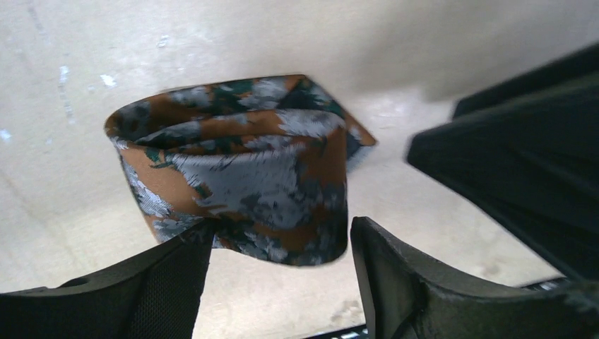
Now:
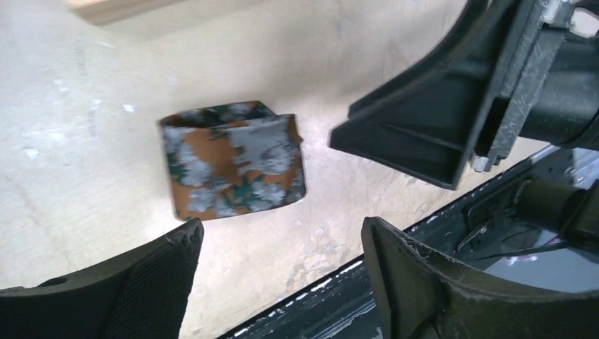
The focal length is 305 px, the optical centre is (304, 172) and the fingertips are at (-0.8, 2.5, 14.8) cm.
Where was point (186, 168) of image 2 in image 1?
[139, 193]
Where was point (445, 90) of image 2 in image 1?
out of view
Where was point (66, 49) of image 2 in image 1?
out of view
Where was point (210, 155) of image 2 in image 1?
[160, 187]
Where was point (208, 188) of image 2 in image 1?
[174, 220]
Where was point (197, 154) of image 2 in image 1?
[142, 180]
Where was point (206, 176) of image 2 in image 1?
[164, 209]
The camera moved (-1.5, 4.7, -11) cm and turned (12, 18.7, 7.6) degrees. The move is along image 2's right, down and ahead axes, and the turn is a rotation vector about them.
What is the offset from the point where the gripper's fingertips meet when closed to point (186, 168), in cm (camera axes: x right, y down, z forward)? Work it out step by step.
Same point in image 1: (139, 193)
Lens distortion: small
With the camera's turn undone = (139, 193) rotated by (-12, -18.7, -7.6) degrees = (-28, 315)
Parallax in x = -28 − 186 = -214 px
Pixels from centre = -28 − 304 = -332 px
Depth = (focal length × move right − pixels from centre × move ahead) ÷ parallax = (305 × (-1.5) − (-332) × (-11)) ÷ (-214) = (-457.5 − 3652) ÷ (-214) = -4109.5 ÷ (-214) = 19.2 cm
Right of the camera = (x − centre x) × depth ÷ focal length = (186 − 304) × 19.2 ÷ 305 = -7.4 cm
Down from the camera = (y − centre y) × depth ÷ focal length = (168 − 172) × 19.2 ÷ 305 = -0.3 cm
Offset = (right, down, depth) − fingertips = (-7.4, -0.3, 19.2) − (-0.8, 2.5, 14.8) = (-6.6, -2.8, 4.4) cm
Is that point where the fingertips would close? no
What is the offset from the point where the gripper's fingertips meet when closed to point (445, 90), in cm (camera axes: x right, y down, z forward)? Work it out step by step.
Same point in image 1: out of view, so can't triangulate
Depth ≈ 16.1 cm
Right of the camera = (x − centre x) × depth ÷ focal length = (445 − 304) × 16.1 ÷ 305 = 7.4 cm
Down from the camera = (y − centre y) × depth ÷ focal length = (90 − 172) × 16.1 ÷ 305 = -4.3 cm
Offset = (right, down, depth) − fingertips = (7.4, -4.3, 16.1) − (-0.8, 2.5, 14.8) = (8.2, -6.8, 1.3) cm
Is that point where the fingertips would close? no
